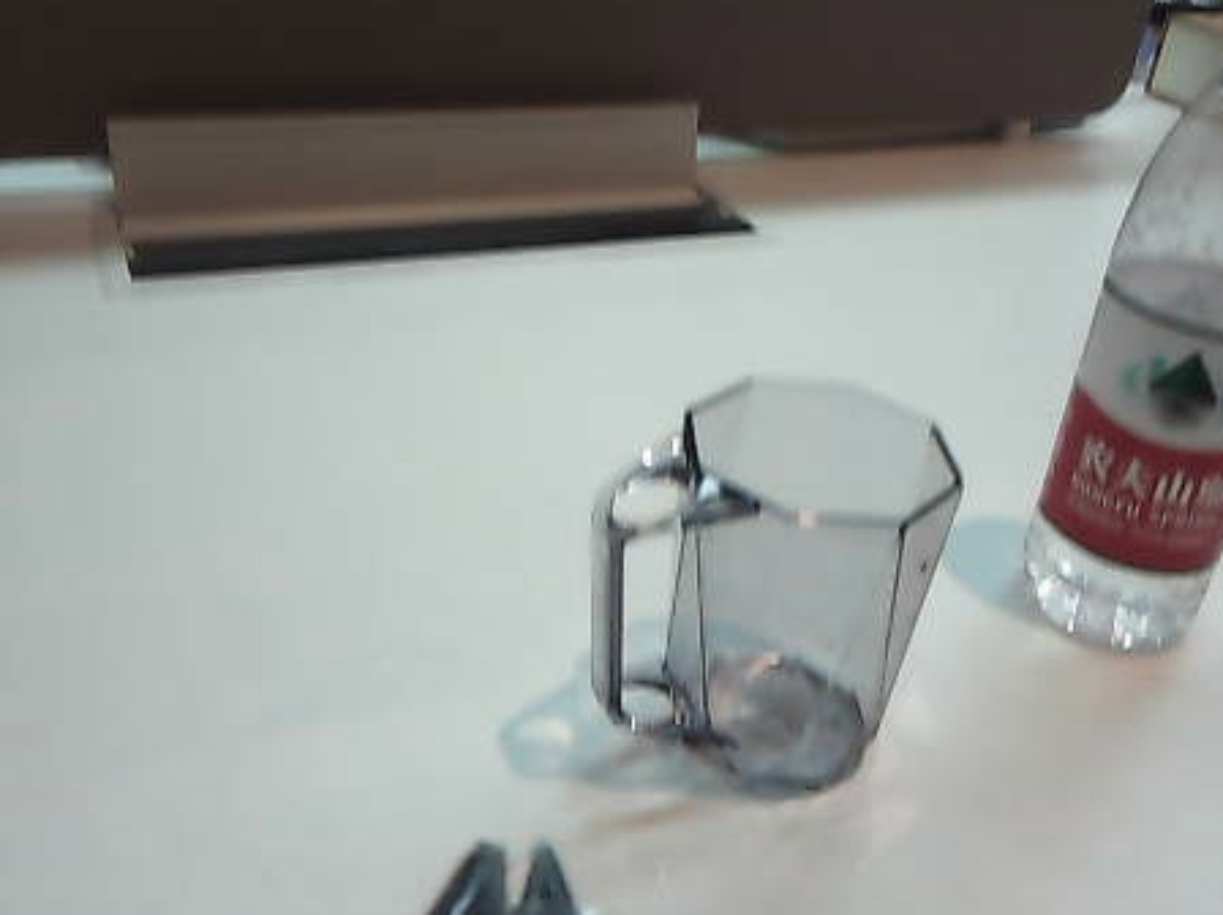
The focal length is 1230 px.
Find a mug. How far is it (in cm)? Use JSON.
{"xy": [799, 575], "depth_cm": 33.1}
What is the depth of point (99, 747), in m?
0.365
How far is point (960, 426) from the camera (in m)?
0.588
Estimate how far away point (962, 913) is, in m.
0.341
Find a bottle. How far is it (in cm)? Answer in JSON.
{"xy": [1183, 328], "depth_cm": 39.2}
